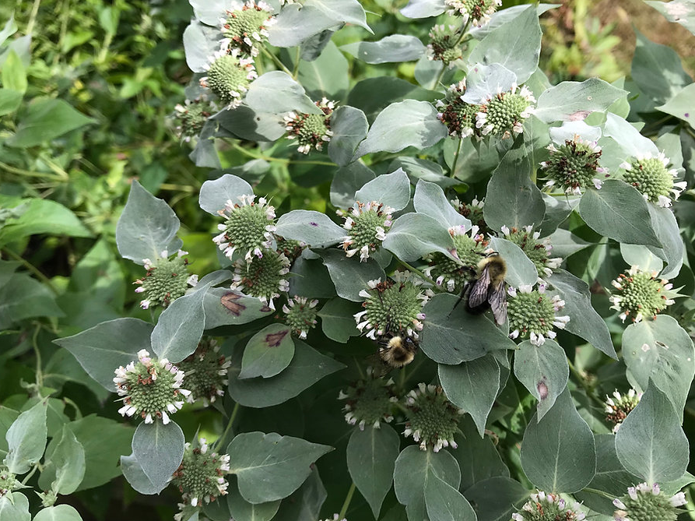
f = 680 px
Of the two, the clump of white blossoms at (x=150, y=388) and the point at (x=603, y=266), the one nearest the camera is the clump of white blossoms at (x=150, y=388).
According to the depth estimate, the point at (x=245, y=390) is 168mm from the camera.
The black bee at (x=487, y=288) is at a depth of 147mm.
